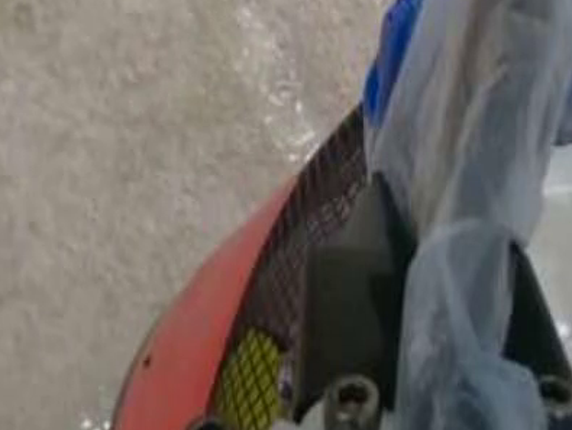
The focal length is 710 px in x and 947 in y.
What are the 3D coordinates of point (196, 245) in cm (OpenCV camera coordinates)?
(-5.6, 1.4, 45.5)

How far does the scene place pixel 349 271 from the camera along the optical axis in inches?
4.67

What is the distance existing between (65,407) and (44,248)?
72 millimetres

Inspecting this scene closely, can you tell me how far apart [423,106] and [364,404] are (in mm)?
49

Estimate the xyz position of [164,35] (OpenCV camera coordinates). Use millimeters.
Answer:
(-83, -93, 501)

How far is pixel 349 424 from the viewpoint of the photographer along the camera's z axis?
0.097 metres

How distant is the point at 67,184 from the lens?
43.8cm

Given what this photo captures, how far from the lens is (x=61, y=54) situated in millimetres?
467

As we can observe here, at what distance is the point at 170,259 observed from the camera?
0.445 metres

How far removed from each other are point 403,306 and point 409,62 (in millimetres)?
43

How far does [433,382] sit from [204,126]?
403mm

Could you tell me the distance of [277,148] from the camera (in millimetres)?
503

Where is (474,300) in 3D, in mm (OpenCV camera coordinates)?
(28, 9, 104)

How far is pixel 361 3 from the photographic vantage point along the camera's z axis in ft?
1.916

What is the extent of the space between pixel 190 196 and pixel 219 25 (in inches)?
4.35

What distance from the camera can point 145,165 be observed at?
18.18 inches

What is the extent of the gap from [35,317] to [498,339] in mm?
347

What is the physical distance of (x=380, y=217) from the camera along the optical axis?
12.8 centimetres
